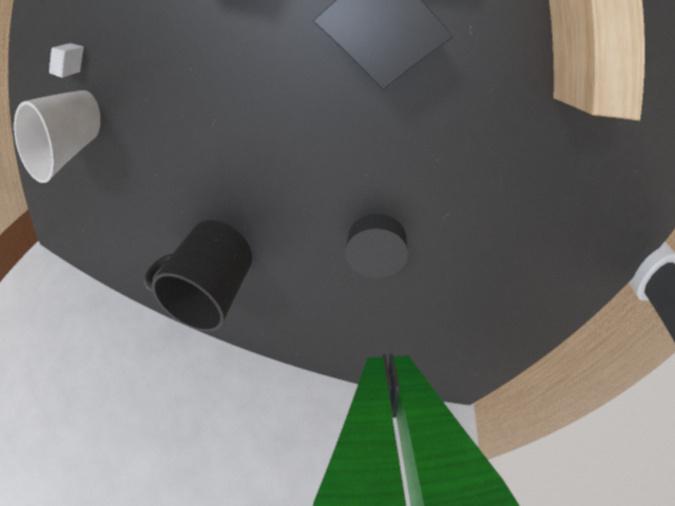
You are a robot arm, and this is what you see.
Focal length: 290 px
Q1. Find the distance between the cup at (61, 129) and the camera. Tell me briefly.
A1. Approximately 17.3 centimeters.

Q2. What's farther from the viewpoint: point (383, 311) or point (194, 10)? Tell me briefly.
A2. Point (383, 311) is more distant.

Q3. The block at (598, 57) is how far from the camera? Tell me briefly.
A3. 10.1 centimeters.

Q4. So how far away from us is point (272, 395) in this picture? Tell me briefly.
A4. 41.6 centimeters or so.

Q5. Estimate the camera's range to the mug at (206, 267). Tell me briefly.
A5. The mug at (206, 267) sits about 25.0 centimeters away.

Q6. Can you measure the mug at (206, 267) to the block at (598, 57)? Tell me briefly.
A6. Approximately 34.4 centimeters.

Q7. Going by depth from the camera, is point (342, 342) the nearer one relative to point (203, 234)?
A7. no

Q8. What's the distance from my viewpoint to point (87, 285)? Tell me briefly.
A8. 40.1 centimeters.

